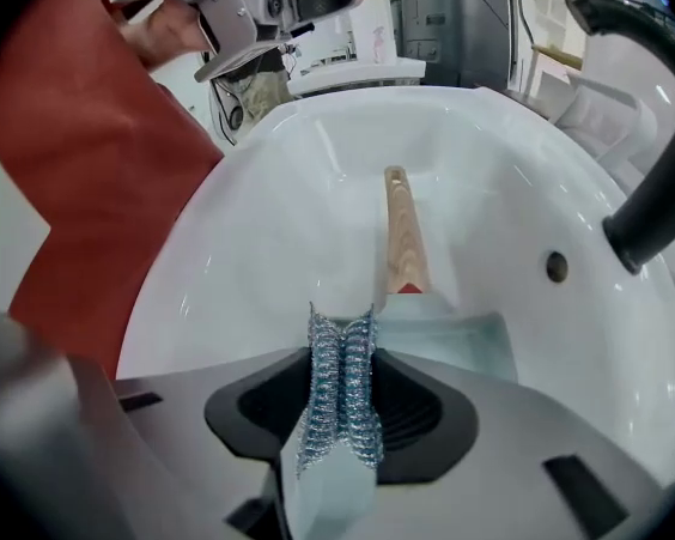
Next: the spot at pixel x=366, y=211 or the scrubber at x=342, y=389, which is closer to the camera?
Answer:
The scrubber at x=342, y=389.
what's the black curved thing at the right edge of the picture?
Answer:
it looks like a black faucet hanging over the sink.
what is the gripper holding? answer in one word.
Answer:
scrubber
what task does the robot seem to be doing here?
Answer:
cleaning something in a sink
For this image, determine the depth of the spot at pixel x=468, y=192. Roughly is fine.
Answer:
About 196 millimetres.
